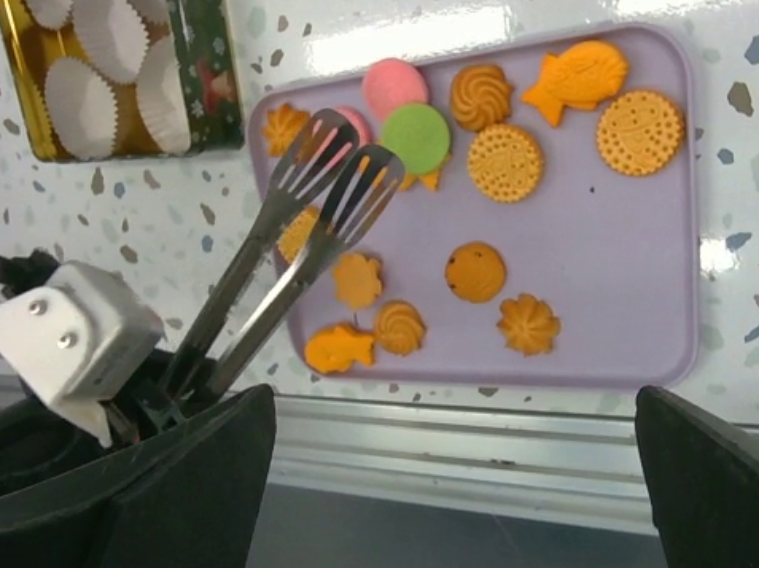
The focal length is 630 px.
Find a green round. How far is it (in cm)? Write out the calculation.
Location: (417, 134)
Endpoints: (393, 112), (443, 161)
Apparent size = √((443 - 393)² + (161 - 112)²) = 70 px
Physical size ≈ 4.4 cm
Depth = focal length × physical size / apparent size = 630 × 4.4 / 70 = 39.6 cm
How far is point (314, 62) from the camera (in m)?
0.428
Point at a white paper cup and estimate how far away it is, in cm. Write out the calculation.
Location: (81, 102)
Endpoints: (81, 61), (81, 158)
Apparent size = 158 - 61 = 97 px
Physical size ≈ 7.5 cm
Depth = focal length × physical size / apparent size = 630 × 7.5 / 97 = 48.7 cm
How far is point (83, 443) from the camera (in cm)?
27.6
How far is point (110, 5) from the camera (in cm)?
44.0
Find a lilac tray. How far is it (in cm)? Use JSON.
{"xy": [600, 244], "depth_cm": 39.1}
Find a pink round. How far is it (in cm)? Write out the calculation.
Location: (392, 85)
Endpoints: (383, 59), (400, 106)
Apparent size = √((400 - 383)² + (106 - 59)²) = 50 px
Physical size ≈ 2.9 cm
Depth = focal length × physical size / apparent size = 630 × 2.9 / 50 = 36.5 cm
